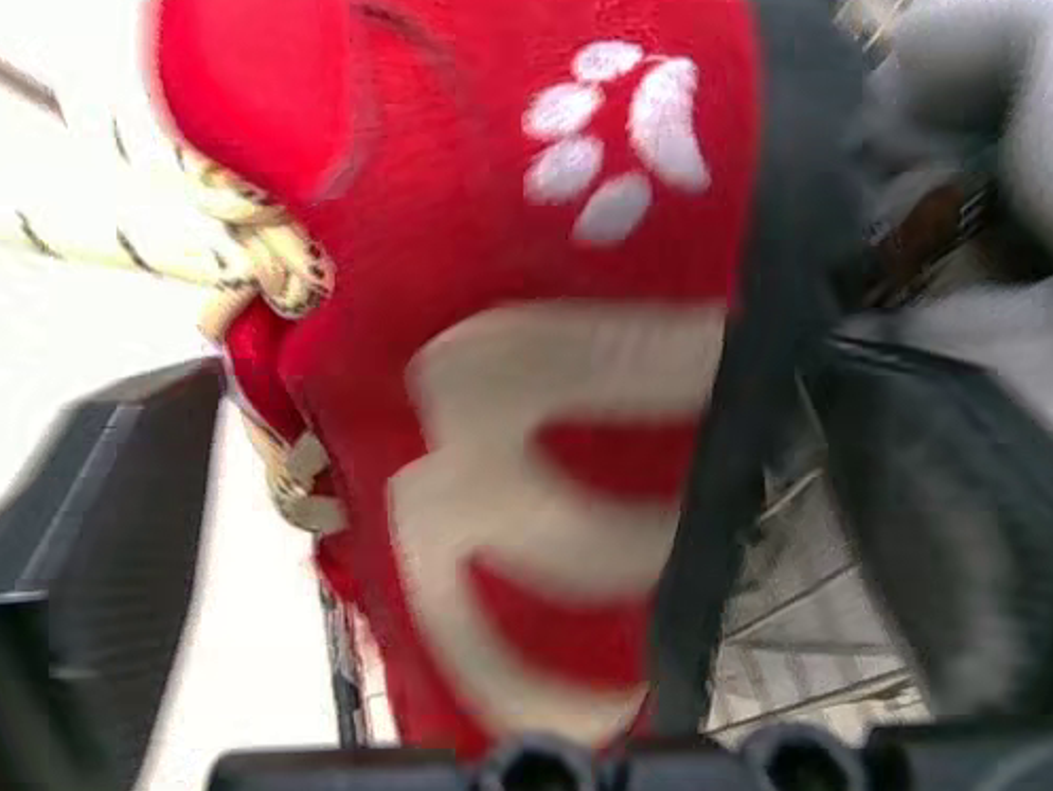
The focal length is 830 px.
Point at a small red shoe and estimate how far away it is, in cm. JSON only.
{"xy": [486, 96], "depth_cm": 7.4}
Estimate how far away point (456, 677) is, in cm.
10.6
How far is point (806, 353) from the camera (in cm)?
10.2
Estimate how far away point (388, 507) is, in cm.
9.6
